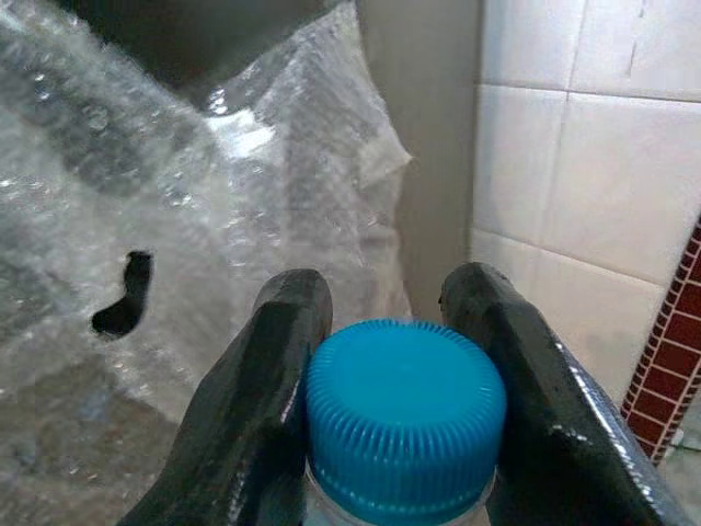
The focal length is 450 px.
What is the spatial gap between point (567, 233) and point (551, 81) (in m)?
0.209

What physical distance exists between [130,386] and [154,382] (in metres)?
0.012

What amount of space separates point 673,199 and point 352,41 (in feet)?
1.426

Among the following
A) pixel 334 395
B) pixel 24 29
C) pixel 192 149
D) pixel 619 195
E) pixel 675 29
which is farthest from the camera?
pixel 619 195

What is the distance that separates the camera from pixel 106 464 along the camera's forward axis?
0.269 metres

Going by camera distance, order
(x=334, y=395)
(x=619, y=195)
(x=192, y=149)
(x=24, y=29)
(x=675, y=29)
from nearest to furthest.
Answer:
(x=334, y=395), (x=24, y=29), (x=192, y=149), (x=675, y=29), (x=619, y=195)

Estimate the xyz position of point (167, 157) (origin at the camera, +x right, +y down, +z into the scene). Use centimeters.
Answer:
(-8.9, -4.9, 21.8)

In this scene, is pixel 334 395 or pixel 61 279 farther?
pixel 61 279

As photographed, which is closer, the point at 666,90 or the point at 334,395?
the point at 334,395

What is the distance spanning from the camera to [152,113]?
0.214 m

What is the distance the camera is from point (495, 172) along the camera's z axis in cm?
66.6

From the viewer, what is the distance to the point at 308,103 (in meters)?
0.306

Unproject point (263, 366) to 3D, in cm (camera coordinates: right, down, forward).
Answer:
(-1.2, 1.6, 6.3)

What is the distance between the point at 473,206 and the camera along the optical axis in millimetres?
708

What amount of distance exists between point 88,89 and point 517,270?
2.146 feet

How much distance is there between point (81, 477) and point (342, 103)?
0.976 feet

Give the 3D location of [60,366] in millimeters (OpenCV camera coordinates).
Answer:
(-143, 54, 220)

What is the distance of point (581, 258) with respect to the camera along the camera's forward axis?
633 millimetres

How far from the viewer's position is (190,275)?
0.228 meters

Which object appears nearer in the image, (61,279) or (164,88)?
(61,279)

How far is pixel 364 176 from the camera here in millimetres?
348

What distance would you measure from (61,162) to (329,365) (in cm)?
17.8

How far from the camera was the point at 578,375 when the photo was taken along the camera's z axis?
6.4 cm
